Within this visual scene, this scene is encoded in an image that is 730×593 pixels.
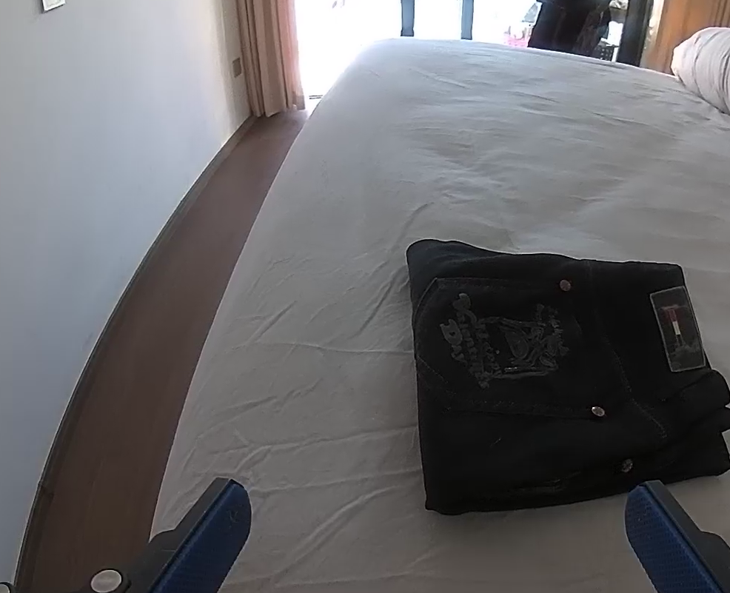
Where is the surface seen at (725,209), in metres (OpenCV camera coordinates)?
(0.554, -0.163, 0.552)

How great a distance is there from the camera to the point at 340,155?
0.62 m

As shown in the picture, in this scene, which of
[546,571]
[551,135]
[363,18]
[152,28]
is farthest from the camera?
[363,18]

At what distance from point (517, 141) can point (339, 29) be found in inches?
109.68

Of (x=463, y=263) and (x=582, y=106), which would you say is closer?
(x=463, y=263)

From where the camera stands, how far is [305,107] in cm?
291.8

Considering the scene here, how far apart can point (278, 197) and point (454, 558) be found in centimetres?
43.9

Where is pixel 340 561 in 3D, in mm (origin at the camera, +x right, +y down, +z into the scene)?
(-19, 151, 235)

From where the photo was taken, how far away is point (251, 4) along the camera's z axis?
2312 millimetres

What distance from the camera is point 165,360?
1.34 meters

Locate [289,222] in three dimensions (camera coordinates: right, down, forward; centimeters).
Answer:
(-8.3, -8.2, 49.7)

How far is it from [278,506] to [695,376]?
31.8 centimetres

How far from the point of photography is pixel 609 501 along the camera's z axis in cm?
24.7

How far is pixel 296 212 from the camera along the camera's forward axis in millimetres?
510

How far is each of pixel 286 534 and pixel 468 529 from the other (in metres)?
0.11

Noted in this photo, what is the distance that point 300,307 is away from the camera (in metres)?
0.40

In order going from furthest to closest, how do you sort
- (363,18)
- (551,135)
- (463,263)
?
1. (363,18)
2. (551,135)
3. (463,263)

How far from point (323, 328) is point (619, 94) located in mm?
1044

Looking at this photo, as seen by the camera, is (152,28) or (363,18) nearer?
(152,28)

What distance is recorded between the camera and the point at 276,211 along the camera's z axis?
517 mm

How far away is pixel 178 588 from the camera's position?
0.232 ft

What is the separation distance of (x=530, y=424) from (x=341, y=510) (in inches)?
5.24

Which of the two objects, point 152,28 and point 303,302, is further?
point 152,28
